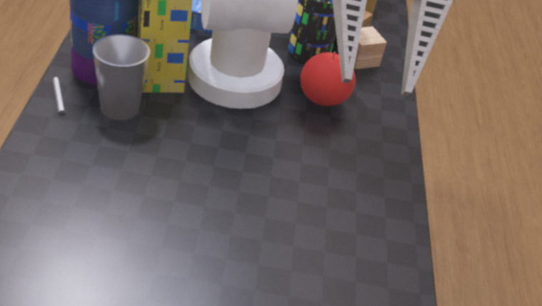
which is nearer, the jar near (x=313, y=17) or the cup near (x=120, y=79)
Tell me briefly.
Closer: the cup
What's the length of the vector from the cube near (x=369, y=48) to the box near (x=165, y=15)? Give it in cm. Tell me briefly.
About 33 centimeters apart.
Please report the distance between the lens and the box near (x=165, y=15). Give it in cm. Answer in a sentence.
The depth is 92 centimeters.
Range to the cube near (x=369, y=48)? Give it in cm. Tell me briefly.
110 centimeters, roughly.
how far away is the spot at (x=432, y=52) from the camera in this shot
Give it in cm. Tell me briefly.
Depth: 269 centimeters.
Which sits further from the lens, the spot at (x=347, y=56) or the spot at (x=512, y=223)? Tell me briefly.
Looks like the spot at (x=512, y=223).
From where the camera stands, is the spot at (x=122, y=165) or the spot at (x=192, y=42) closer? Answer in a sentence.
That's the spot at (x=122, y=165).
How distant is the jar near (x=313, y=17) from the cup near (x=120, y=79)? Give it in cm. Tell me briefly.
About 31 centimeters.
